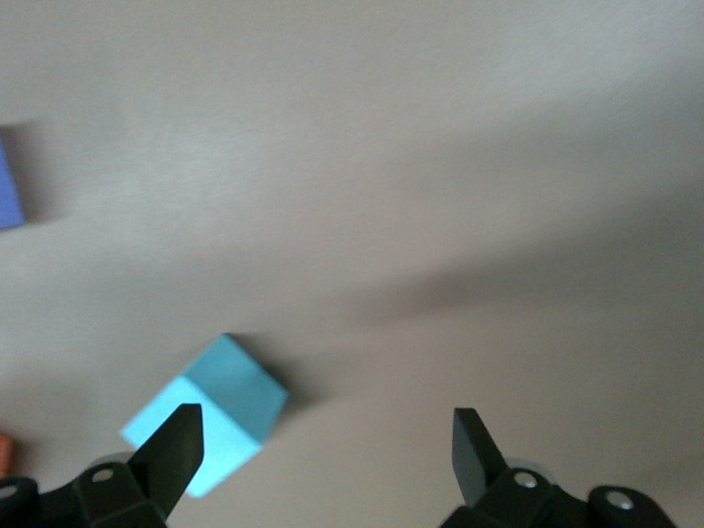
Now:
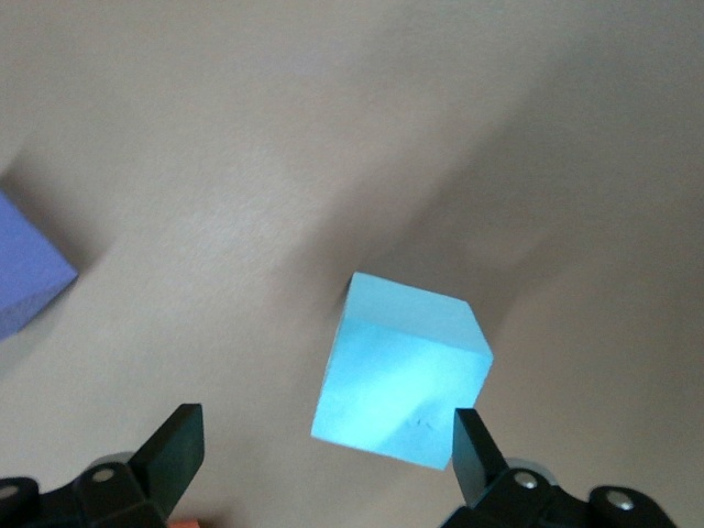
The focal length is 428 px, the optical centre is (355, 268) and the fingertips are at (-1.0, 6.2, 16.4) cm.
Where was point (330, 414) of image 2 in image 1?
[144, 426]
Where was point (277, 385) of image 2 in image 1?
[123, 376]
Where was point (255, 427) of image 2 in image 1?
[95, 394]
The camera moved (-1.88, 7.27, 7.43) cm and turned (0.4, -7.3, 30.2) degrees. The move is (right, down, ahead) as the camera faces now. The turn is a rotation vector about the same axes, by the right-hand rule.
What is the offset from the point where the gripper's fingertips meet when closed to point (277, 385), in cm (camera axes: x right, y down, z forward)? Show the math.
Match in image 1: (123, 376)
Lens distortion: small
Corrected for the turn = (123, 376) rotated by (-0.4, 7.3, -30.2) degrees = (267, 458)
Parallax in y = 458 - 385 = 73 px
Pixels from centre = 458 - 268 = 190 px
Depth = (focal length * move down - pixels from centre * move ahead) / parallax = (428 * 7.27 - 190 * 7.43) / 73 = (3111.56 - 1411.7) / 73 = 1699.86 / 73 = 23.3 cm
Right of the camera = (x - centre x) * depth / focal length = (277 - 355) * 23.3 / 428 = -4.2 cm
Down from the camera = (y - centre y) * depth / focal length = (385 - 268) * 23.3 / 428 = 6.4 cm
From the fingertips = (right, down, depth) - fingertips = (-4.2, 6.4, 23.3) - (-1.0, 6.2, 16.4) = (-3.2, 0.2, 6.9) cm
Between the fingers? no
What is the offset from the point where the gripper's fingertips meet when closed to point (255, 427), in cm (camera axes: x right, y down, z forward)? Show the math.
Match in image 1: (95, 394)
Lens distortion: small
Corrected for the turn = (95, 394) rotated by (-0.4, 7.3, -30.2) degrees = (253, 485)
Parallax in y = 485 - 427 = 58 px
Pixels from centre = 485 - 268 = 217 px
Depth = (focal length * move down - pixels from centre * move ahead) / parallax = (428 * 7.27 - 217 * 7.43) / 58 = (3111.56 - 1612.31) / 58 = 1499.25 / 58 = 25.8 cm
Right of the camera = (x - centre x) * depth / focal length = (255 - 355) * 25.8 / 428 = -6.0 cm
Down from the camera = (y - centre y) * depth / focal length = (427 - 268) * 25.8 / 428 = 9.6 cm
From the fingertips = (right, down, depth) - fingertips = (-6.0, 9.6, 25.8) - (-1.0, 6.2, 16.4) = (-5.0, 3.4, 9.4) cm
Between the fingers? no
